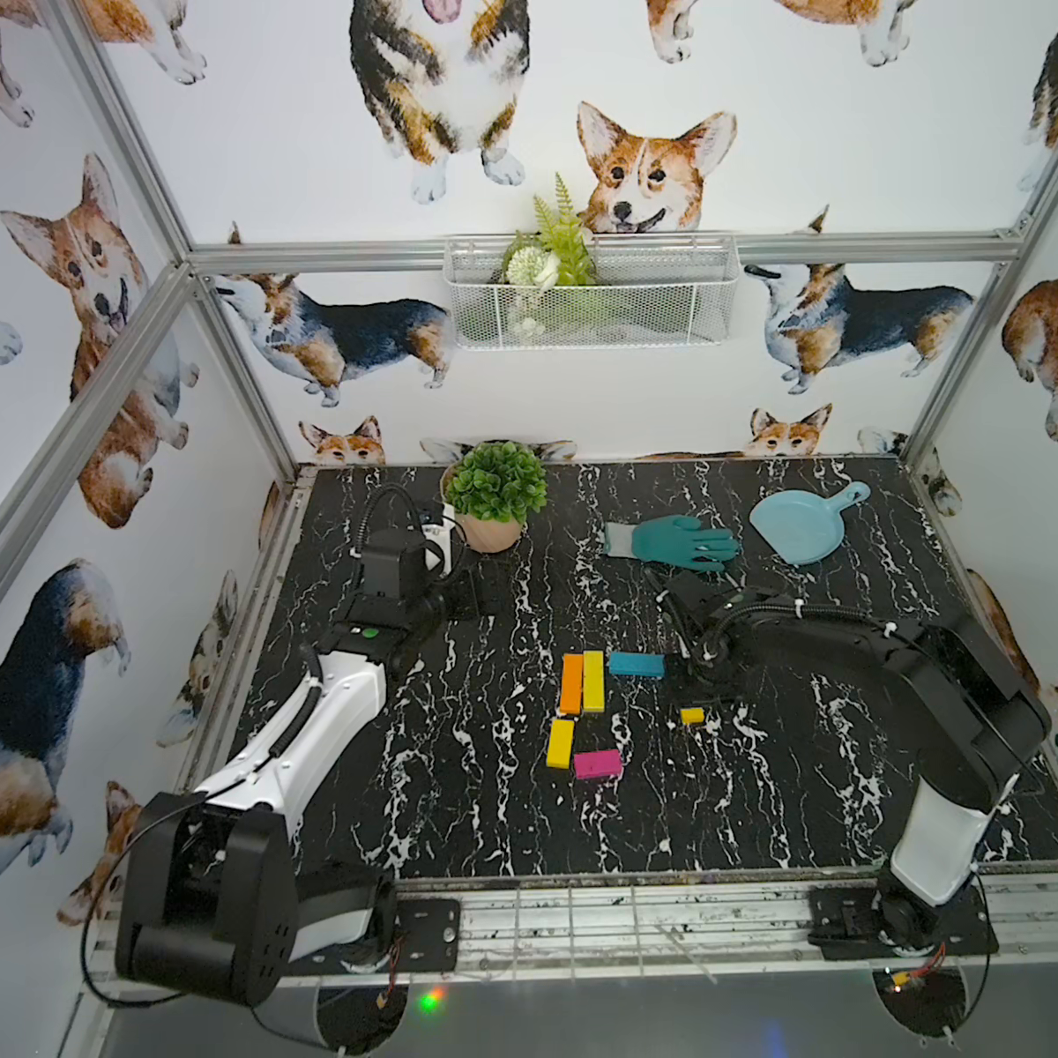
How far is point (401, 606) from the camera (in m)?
0.66
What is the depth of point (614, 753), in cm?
88.8
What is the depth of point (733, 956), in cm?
74.3
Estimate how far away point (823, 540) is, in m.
1.13
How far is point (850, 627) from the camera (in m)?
0.58
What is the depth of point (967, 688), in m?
0.55
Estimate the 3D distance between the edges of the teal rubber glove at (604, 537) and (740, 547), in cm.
22.9
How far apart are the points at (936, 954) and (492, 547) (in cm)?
78.2
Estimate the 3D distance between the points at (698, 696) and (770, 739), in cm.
15.1
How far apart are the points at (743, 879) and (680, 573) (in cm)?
45.2
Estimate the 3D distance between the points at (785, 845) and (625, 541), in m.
0.51
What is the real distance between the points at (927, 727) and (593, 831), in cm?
47.6
